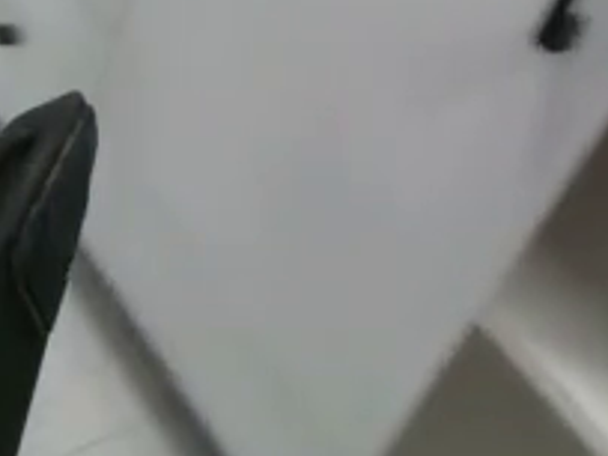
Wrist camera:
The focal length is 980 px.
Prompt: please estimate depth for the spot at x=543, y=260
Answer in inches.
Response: about 22.8 in

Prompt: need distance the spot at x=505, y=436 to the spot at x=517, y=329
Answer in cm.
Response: about 27.8 cm

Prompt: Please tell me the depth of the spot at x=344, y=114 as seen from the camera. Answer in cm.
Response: about 63.3 cm

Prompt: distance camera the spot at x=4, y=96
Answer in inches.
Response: about 39.2 in

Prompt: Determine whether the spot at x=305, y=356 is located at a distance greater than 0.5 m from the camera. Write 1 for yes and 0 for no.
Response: 1

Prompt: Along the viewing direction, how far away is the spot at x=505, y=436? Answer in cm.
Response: about 79.6 cm

